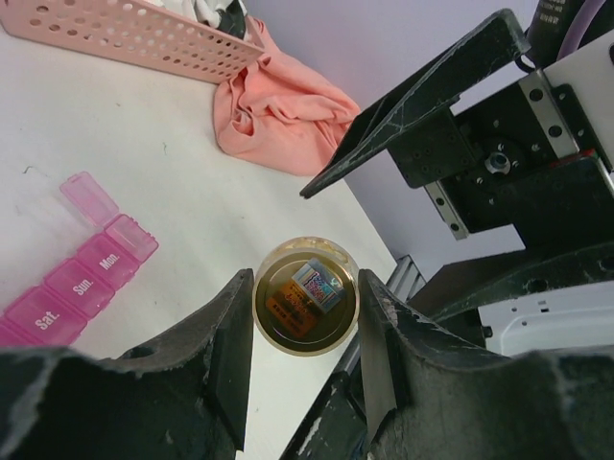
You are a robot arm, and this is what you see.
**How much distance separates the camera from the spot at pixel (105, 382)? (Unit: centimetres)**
3.3 centimetres

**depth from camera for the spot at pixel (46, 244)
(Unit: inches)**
10.3 inches

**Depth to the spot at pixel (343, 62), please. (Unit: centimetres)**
70.6 centimetres

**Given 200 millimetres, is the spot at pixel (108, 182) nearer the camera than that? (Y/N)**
N

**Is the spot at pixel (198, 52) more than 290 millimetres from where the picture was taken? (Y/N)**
Y

